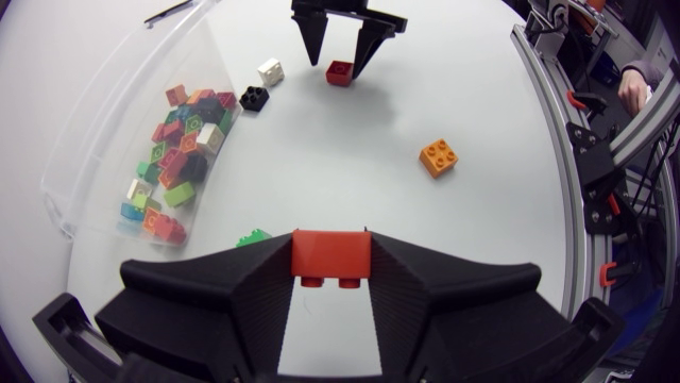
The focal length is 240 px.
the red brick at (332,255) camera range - 9 cm
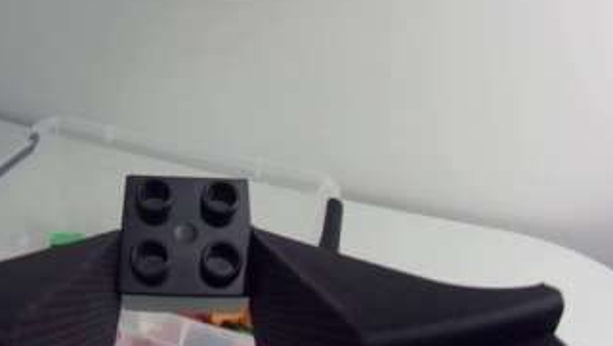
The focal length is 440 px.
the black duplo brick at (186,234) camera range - 10 cm
